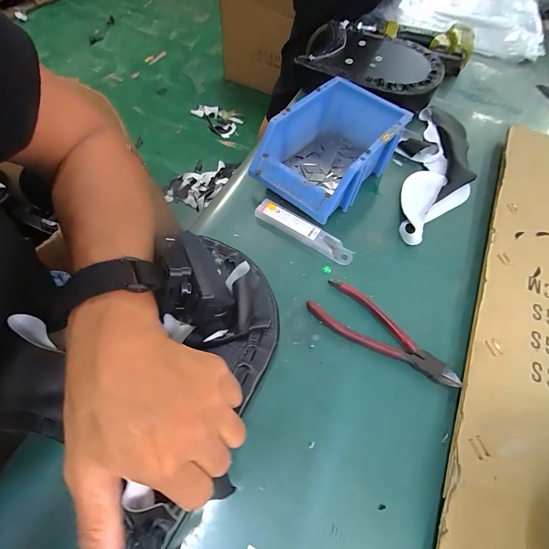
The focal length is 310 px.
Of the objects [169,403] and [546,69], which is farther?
[546,69]

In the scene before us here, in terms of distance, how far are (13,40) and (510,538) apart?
0.48m

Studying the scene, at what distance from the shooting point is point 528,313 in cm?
32.2

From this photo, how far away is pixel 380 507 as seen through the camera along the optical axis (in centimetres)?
24.1

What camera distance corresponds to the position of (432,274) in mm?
360

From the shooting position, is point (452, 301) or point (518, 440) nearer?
point (518, 440)

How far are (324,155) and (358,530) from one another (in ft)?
1.38

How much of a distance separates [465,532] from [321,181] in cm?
37.3

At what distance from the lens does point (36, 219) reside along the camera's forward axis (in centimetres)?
24.6

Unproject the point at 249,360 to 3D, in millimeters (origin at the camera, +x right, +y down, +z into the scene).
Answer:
(-20, 68, 242)

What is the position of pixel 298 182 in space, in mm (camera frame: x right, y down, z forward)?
(27, -107, 356)

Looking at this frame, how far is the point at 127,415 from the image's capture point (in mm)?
159

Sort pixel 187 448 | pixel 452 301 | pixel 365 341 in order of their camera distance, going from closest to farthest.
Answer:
pixel 187 448, pixel 365 341, pixel 452 301

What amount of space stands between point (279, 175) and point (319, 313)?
0.563 feet

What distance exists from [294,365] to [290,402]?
0.111ft

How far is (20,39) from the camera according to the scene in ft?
0.62

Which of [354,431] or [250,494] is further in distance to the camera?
[354,431]

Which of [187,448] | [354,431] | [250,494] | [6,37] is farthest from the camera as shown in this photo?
[354,431]

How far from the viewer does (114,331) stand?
0.18 metres

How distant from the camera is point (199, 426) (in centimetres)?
16.8

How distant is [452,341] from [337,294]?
12.7cm

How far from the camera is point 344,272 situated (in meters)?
0.35

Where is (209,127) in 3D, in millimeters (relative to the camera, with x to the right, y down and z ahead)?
(-327, -741, 1544)
